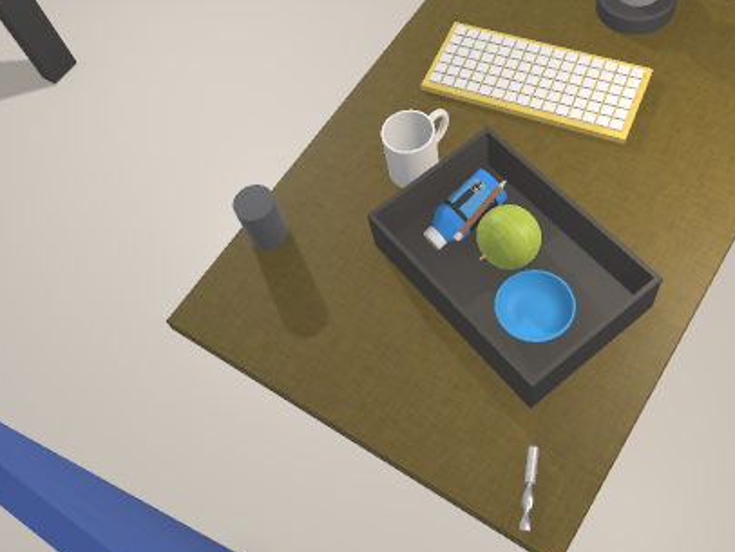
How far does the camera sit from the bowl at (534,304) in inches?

Approximately 38.9 inches.

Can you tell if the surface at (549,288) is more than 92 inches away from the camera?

nope

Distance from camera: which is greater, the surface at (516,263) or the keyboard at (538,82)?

The keyboard at (538,82) sits farther back.

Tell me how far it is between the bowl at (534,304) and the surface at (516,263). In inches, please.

Straight line: 2.3 inches.

